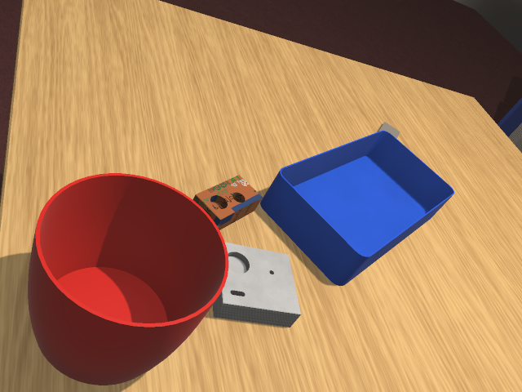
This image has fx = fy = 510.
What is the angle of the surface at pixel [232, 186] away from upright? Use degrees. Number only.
90
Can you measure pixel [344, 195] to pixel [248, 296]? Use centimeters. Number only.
28.0
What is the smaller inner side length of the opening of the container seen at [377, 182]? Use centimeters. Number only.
13.9
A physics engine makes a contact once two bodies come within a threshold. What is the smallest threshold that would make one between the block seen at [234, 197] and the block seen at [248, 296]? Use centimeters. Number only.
2.9
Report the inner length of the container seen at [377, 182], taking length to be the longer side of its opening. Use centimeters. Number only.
27.6
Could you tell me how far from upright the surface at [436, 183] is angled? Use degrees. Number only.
0
